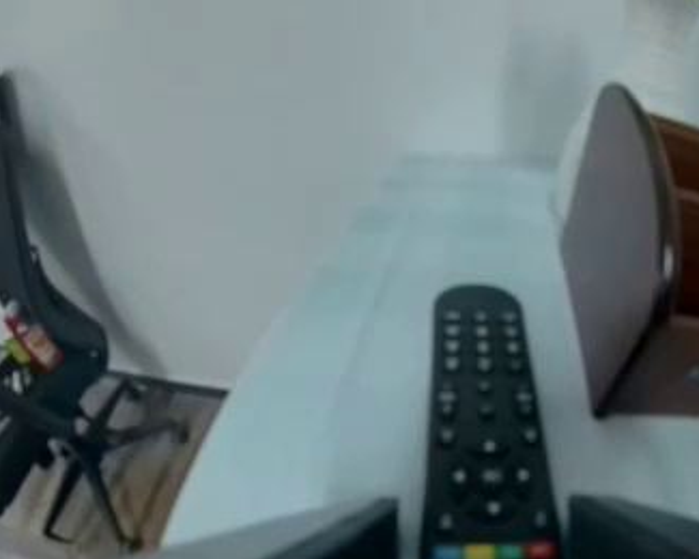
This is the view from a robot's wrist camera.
The spot at pixel [657, 385] sits 8 centimeters from the camera.
The distance from the camera to the spot at pixel [252, 274] is 70 centimeters.
The additional distance from the camera to the spot at pixel [287, 379], beyond the spot at pixel [657, 244], is 9 centimeters.
From the lens, the spot at pixel [338, 418] is about 14 centimeters away.
Looking through the camera, the spot at pixel [209, 327] is about 83 centimeters away.
